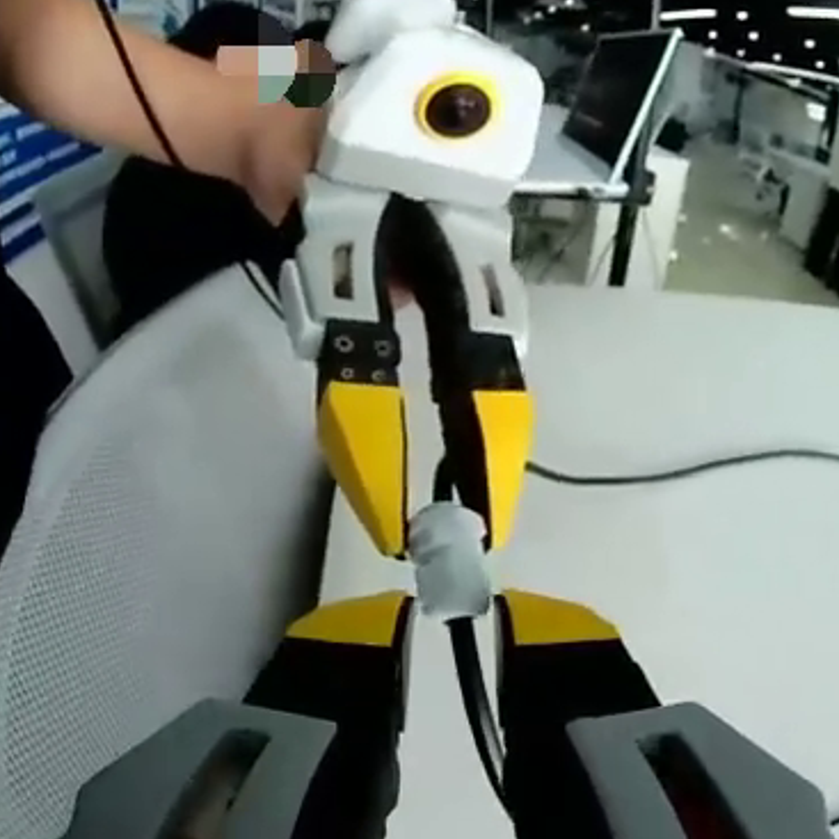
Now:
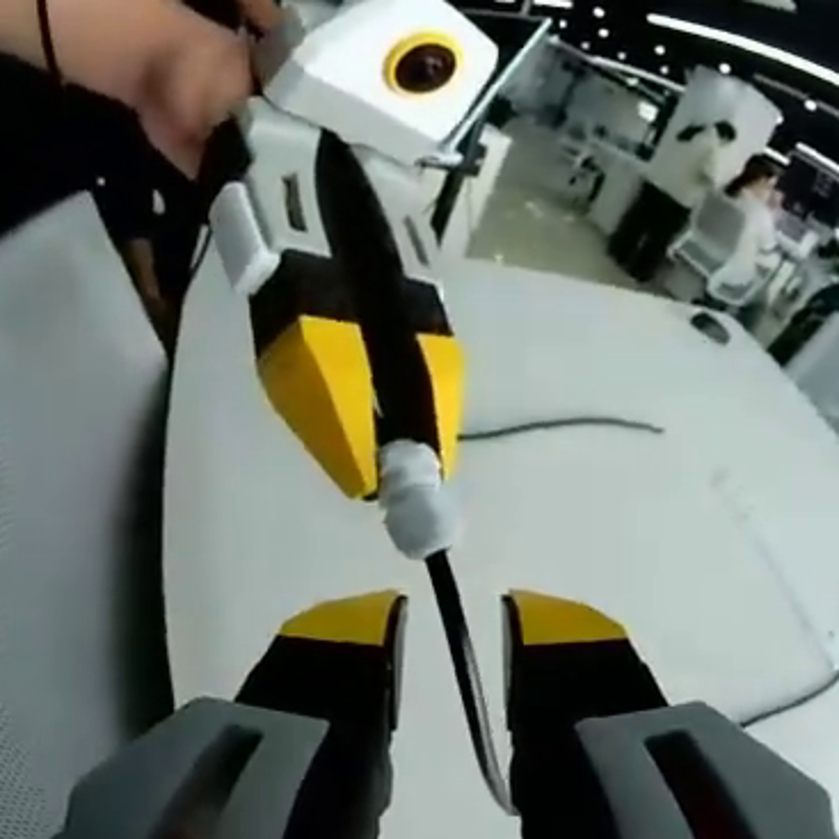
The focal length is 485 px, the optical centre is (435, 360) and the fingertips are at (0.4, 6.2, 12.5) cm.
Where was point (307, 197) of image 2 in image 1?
[361, 264]
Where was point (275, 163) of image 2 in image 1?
[329, 234]
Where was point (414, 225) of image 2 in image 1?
[496, 273]
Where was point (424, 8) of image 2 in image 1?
[442, 50]
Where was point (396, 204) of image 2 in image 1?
[474, 255]
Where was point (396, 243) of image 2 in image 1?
[466, 296]
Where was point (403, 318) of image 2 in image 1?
[461, 376]
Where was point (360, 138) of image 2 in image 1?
[426, 193]
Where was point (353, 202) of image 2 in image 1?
[417, 261]
